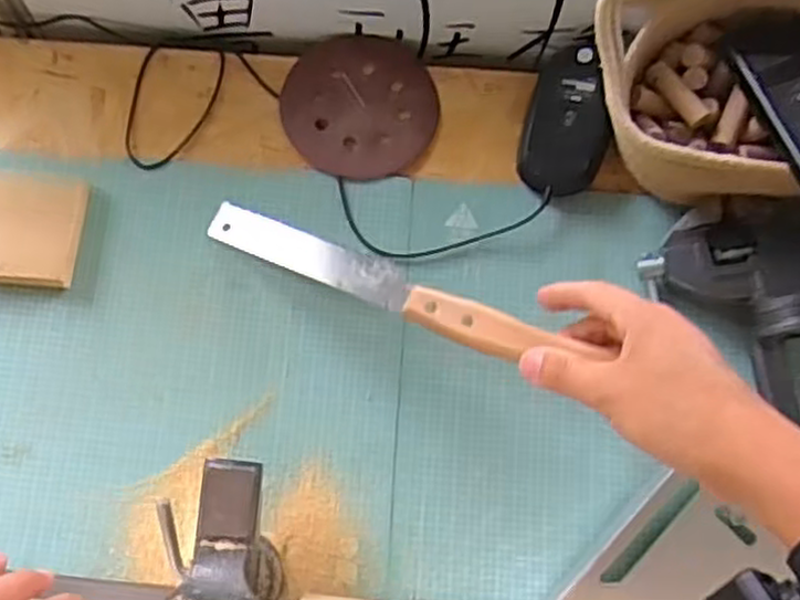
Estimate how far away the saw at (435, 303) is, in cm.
53.3
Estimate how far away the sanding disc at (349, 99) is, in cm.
61.8
